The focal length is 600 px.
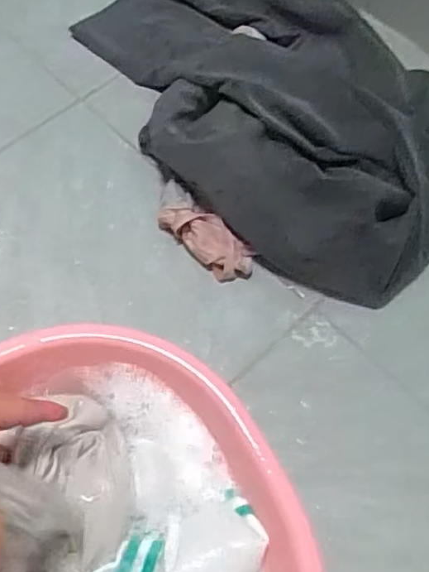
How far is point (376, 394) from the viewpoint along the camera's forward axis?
61.0cm

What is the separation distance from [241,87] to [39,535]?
50.4 cm

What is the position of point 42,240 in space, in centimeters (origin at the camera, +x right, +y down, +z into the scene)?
(-19.3, -5.1, 66.5)

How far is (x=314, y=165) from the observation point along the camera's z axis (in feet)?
2.242

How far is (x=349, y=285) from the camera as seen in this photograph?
63.6 centimetres

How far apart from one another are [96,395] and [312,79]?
467 mm

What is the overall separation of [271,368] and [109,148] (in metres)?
0.344

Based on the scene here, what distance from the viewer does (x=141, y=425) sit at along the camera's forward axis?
493mm

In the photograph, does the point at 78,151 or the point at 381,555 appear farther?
the point at 78,151

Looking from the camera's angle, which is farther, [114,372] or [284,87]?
[284,87]

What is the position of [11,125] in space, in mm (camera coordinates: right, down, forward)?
(-262, -207, 755)

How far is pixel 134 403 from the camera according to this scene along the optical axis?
49.4 cm

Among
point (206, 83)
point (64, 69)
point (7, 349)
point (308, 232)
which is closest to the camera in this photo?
point (7, 349)

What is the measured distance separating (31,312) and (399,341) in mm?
385

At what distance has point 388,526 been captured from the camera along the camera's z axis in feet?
1.815

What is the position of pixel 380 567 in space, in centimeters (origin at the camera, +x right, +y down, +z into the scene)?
(14.2, 24.1, 53.6)

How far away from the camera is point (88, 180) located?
0.714m

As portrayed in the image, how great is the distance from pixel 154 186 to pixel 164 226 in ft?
0.220

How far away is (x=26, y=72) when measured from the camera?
79.5 centimetres

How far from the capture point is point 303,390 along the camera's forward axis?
0.607 metres

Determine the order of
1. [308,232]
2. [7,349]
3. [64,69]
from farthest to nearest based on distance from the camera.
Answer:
[64,69] > [308,232] > [7,349]

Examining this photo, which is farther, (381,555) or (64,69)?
(64,69)

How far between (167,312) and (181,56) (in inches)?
13.90
